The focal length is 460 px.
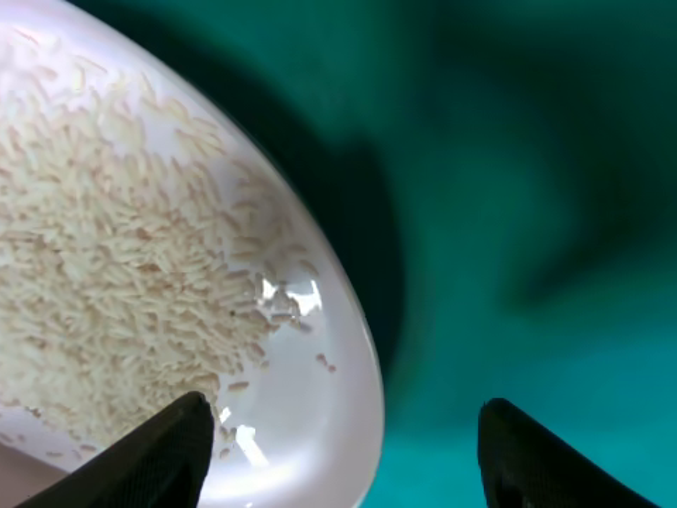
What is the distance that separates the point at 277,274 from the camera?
109 mm

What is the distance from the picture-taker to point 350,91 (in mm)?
93

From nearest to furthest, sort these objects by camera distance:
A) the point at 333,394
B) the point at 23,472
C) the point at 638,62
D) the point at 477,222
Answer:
the point at 638,62 < the point at 477,222 < the point at 333,394 < the point at 23,472

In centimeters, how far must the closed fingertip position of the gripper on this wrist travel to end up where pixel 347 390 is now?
2.3

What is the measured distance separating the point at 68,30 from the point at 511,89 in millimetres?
87

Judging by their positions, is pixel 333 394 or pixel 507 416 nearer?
pixel 507 416

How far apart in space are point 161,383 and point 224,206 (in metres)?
0.057

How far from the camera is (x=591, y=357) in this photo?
0.112 meters

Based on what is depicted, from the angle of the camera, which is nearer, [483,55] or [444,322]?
[483,55]

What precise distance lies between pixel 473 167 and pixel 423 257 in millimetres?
24

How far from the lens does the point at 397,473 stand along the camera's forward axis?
144 millimetres

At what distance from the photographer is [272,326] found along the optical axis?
4.56 inches

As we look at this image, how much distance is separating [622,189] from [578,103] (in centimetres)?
2.1

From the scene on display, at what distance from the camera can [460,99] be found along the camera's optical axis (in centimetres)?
9.0

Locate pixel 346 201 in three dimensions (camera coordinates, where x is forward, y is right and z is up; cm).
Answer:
(10.4, 0.2, 1.2)

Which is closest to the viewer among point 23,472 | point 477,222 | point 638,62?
point 638,62

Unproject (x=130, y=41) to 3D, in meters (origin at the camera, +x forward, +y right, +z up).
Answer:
(0.092, -0.041, 0.042)

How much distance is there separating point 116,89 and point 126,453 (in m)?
0.069

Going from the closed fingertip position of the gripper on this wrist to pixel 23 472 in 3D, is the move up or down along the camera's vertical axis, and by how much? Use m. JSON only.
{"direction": "down", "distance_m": 0.046}

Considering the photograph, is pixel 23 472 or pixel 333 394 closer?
pixel 333 394

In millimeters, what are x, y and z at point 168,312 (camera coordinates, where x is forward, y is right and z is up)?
(116, -43, -15)

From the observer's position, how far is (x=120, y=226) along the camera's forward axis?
0.107 metres

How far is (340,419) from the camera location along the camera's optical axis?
12.3cm

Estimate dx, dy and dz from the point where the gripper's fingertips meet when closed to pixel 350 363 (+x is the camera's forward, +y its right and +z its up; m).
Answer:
(0.019, 0.002, 0.007)

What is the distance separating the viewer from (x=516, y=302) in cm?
10.9

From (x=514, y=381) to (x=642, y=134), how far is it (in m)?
0.067

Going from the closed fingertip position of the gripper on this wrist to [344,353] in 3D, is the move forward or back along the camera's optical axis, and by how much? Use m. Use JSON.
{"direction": "forward", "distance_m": 0.020}
